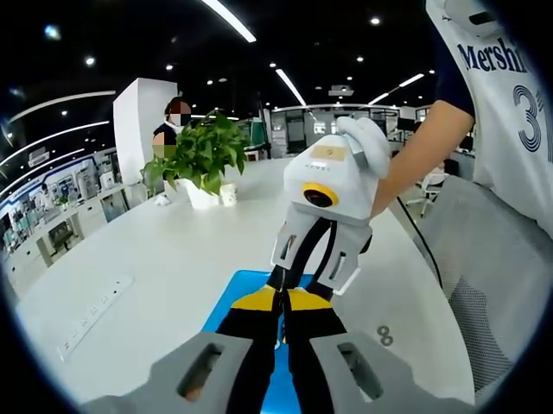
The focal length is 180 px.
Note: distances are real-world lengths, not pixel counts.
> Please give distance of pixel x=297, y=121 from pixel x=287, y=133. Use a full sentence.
Measured in 3D, the distance from pixel x=297, y=121 to pixel x=287, y=133 is 0.49 m.
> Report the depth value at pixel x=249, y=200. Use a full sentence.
From the lens, pixel x=249, y=200 is about 0.66 m away.
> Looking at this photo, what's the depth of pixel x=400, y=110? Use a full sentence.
The photo places pixel x=400, y=110 at a depth of 4.37 m.
